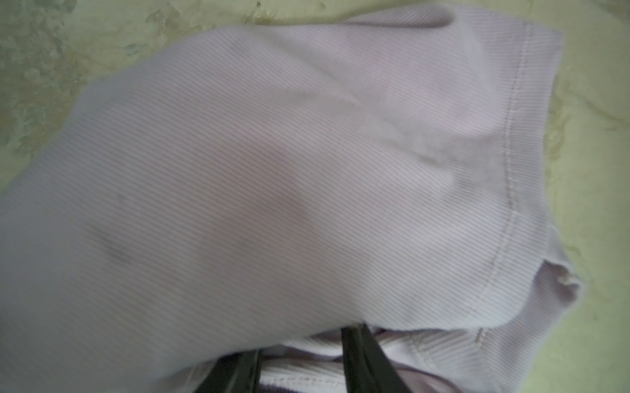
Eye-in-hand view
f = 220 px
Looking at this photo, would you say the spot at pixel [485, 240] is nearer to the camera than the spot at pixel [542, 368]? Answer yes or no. Yes.
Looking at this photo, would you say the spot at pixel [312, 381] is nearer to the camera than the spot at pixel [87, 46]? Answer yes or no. Yes.
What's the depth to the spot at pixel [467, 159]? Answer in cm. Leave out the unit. 11.5
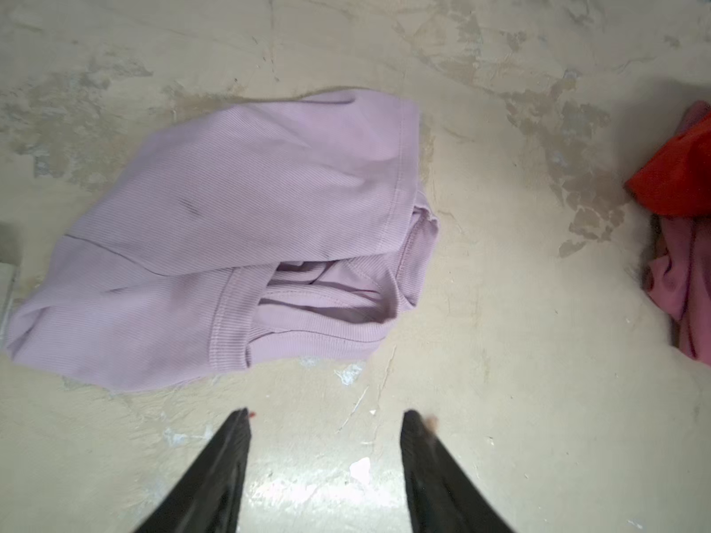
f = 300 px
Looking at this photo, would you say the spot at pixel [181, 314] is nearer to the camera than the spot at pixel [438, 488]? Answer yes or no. No.
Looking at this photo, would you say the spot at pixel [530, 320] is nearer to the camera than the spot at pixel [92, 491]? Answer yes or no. No.
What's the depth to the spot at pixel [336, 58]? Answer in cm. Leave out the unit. 29.1
